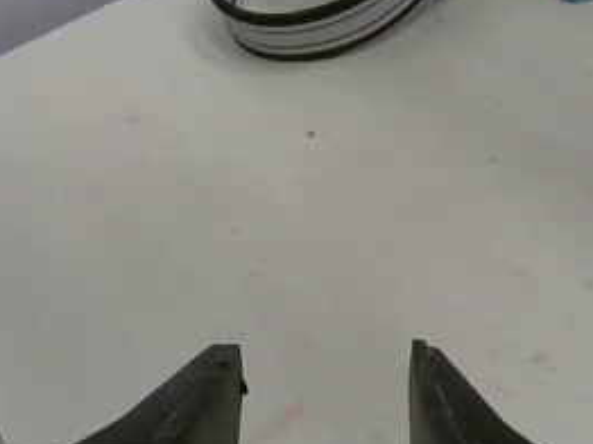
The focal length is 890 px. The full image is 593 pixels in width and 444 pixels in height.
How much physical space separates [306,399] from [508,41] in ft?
0.850

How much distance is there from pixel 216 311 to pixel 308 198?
0.264ft

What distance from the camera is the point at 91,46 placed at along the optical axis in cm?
63.0

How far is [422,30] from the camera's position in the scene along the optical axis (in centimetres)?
54.1

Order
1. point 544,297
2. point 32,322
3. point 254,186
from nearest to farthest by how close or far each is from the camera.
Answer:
1. point 544,297
2. point 32,322
3. point 254,186

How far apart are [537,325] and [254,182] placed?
178 millimetres

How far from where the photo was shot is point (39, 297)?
45.0 cm

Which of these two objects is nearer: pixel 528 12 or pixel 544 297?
pixel 544 297

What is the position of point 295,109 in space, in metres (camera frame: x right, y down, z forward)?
(0.000, -0.064, 0.514)

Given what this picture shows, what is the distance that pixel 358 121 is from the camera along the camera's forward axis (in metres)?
0.492

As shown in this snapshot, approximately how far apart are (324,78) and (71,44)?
0.210 meters

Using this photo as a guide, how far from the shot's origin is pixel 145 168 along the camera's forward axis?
50.9 cm

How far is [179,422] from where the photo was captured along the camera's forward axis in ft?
0.348

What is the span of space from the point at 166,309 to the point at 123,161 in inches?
5.01

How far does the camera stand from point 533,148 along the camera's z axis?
1.442 ft

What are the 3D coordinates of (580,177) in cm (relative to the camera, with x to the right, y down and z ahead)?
(13.6, -2.1, 41.6)

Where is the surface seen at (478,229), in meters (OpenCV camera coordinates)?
(0.085, 0.004, 0.408)

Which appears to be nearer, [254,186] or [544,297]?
[544,297]

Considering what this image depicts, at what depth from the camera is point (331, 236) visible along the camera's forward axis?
0.431m

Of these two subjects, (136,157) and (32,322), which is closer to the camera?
(32,322)

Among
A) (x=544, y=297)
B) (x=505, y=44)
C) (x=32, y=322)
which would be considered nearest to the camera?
(x=544, y=297)

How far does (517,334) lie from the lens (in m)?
0.360

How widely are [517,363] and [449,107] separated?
0.177 meters
